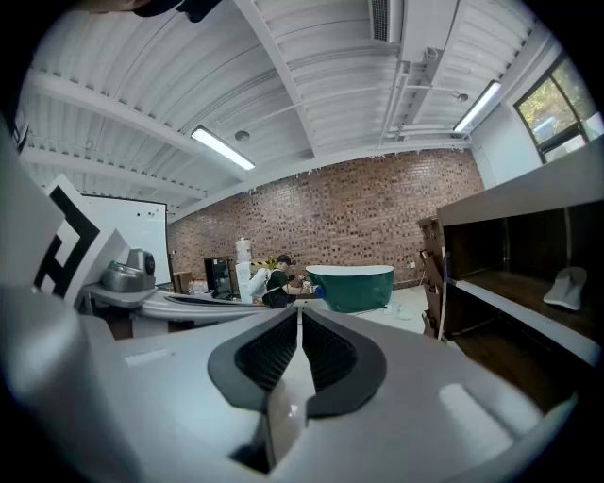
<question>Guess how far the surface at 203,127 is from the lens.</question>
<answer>The depth at the surface at 203,127 is 121 cm.</answer>
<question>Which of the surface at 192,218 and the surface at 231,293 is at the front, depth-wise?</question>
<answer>Depth-wise, of the surface at 192,218 and the surface at 231,293, the nearer is the surface at 231,293.</answer>
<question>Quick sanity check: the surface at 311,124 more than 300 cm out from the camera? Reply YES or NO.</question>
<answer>NO</answer>
